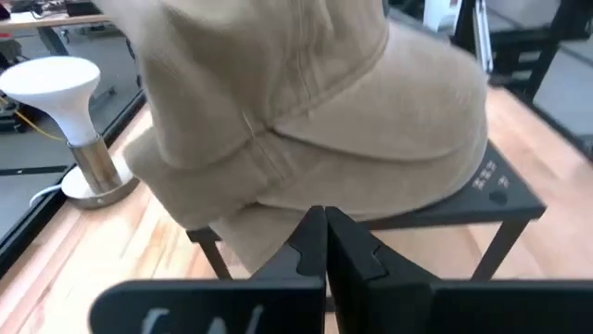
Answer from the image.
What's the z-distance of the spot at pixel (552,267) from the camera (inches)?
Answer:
About 11.4 inches from the camera.
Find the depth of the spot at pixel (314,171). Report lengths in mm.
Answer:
The camera is 140 millimeters from the spot at pixel (314,171).
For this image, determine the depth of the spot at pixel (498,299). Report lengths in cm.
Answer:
Roughly 3.4 centimeters.
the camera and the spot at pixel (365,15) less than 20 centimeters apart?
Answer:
Yes.
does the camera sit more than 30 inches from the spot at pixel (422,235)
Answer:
No.
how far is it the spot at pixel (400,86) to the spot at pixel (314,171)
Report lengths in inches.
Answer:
About 2.3 inches apart.
